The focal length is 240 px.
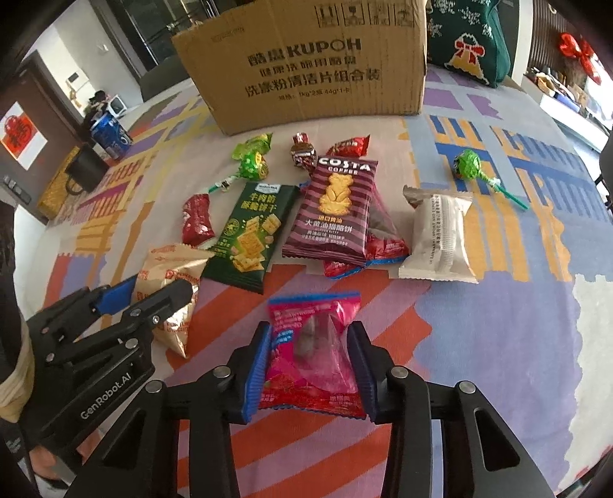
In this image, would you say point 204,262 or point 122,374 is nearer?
point 122,374

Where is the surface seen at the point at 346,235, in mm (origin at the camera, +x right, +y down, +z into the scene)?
(20, -16, 128)

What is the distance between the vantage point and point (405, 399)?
6.1 centimetres

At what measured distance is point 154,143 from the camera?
316 millimetres

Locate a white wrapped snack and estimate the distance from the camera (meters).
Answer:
(440, 239), 0.117 meters

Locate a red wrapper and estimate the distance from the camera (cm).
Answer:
(196, 219), 17.3 cm

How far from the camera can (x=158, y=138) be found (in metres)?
0.321

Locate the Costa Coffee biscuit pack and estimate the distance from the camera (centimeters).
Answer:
(335, 213), 13.5 centimeters

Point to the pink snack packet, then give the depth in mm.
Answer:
[312,356], 108 mm

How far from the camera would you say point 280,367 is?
10.6 cm

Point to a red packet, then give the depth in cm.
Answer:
[379,249], 13.8 cm

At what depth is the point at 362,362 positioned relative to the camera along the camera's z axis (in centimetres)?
8.5

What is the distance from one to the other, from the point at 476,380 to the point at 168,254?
0.716ft

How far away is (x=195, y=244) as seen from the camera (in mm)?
173

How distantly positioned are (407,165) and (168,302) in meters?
0.202

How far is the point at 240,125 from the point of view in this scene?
229 mm

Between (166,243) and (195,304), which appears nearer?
(195,304)

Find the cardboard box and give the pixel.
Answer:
[306,64]

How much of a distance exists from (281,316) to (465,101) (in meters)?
0.337

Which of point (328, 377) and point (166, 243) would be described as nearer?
point (328, 377)

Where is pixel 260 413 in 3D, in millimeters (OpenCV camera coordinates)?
(-30, 90, 120)

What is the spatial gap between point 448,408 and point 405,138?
0.705ft

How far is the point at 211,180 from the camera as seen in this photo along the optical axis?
21.5 cm
